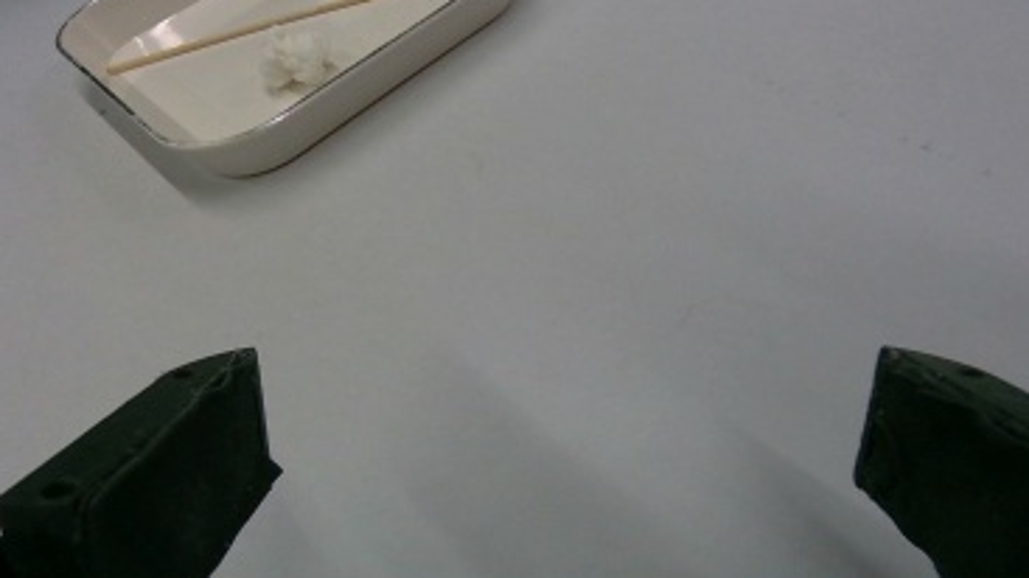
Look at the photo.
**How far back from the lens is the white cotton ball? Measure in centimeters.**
20.5

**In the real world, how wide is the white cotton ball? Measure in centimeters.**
2.3

